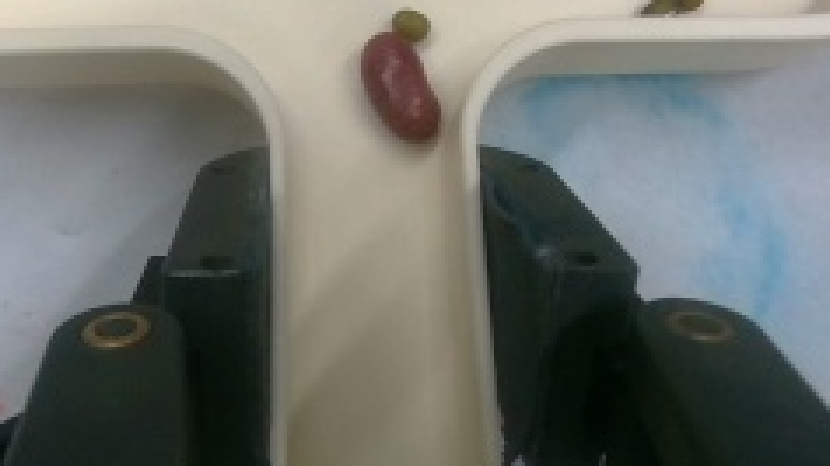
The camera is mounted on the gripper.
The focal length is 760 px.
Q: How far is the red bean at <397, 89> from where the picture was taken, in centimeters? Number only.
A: 10.0
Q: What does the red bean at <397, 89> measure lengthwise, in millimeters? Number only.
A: 16
